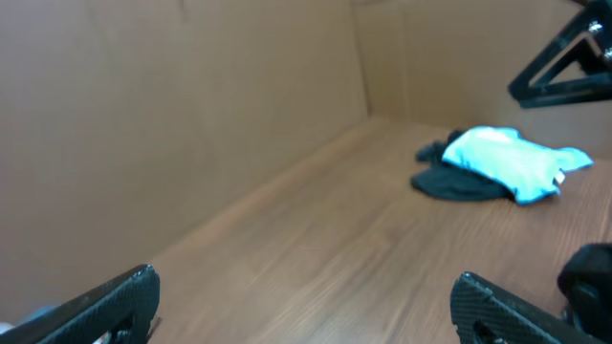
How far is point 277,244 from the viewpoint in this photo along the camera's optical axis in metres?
0.733

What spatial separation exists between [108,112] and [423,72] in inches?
35.23

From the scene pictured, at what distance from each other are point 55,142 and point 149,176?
18.8 centimetres

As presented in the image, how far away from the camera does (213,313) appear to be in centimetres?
60.2

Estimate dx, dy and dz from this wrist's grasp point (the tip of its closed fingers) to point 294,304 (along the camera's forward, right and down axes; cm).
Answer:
(49.5, -2.4, 21.6)

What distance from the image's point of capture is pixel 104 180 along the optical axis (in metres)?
0.659

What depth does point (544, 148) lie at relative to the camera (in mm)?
813

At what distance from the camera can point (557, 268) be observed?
1.829ft

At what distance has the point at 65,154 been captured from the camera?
59.9cm

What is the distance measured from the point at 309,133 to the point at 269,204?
1.000ft

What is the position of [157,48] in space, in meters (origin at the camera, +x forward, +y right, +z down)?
(0.663, -0.322, -0.269)

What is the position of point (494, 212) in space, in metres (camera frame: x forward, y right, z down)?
(0.698, 0.425, 0.089)

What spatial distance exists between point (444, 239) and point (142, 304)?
2.203 feet

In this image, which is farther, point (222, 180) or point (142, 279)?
point (222, 180)

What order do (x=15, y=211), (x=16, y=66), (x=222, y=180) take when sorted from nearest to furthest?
(x=16, y=66)
(x=15, y=211)
(x=222, y=180)

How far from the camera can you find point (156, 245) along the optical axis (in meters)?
0.779

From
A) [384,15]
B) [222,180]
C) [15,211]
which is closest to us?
[15,211]

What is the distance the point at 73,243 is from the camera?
64.9 centimetres

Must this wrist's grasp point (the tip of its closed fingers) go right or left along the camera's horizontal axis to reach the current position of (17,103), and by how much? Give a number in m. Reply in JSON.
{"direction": "left", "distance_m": 0.502}

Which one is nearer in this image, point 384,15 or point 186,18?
point 186,18

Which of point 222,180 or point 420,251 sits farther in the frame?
point 222,180

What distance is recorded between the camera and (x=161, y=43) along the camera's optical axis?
0.667m

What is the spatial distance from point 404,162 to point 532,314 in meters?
0.894

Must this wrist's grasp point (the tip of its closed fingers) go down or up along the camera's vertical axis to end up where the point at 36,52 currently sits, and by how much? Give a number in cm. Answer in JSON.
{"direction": "up", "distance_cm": 24.4}

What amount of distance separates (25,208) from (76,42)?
1.071ft

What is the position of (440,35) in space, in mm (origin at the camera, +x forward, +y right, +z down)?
(917, 396, -409)

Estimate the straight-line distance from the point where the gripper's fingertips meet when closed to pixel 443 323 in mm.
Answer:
523
